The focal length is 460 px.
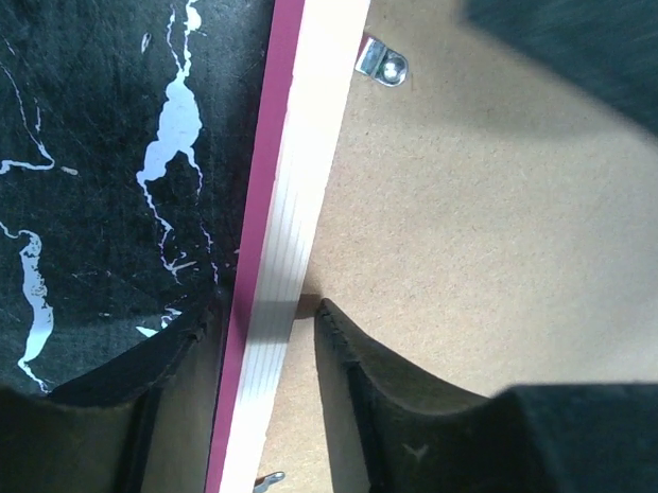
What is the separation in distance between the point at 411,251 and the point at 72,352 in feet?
0.374

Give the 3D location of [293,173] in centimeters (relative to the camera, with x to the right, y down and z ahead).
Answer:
(-0.9, -1.8, 11.5)

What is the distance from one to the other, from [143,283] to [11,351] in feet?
0.151

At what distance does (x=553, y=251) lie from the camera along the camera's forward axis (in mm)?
182

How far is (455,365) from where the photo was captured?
20.3 centimetres

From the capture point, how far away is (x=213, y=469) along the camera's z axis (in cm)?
18.1

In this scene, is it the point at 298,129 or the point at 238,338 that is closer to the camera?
the point at 298,129

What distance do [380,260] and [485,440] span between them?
111 millimetres

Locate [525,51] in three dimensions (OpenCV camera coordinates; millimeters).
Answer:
(31, -31, 77)

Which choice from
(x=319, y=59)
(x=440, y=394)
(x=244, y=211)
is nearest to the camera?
(x=440, y=394)

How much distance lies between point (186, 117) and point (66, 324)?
75 millimetres

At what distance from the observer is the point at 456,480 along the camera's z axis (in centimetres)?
4.6

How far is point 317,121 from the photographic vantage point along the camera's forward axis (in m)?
0.109

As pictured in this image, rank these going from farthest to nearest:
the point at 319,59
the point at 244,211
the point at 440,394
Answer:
the point at 244,211, the point at 319,59, the point at 440,394

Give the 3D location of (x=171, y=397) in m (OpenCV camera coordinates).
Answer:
(-0.027, 0.025, 0.075)

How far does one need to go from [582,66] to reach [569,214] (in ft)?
0.362

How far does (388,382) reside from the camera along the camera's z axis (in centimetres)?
8.1

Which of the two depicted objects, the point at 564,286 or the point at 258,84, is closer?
the point at 258,84

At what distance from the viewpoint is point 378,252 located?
0.148 metres

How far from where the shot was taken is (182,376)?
0.276 ft

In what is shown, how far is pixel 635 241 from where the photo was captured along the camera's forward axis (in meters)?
0.199

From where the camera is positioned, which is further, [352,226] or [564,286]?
[564,286]

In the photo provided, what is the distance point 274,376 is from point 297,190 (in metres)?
0.071
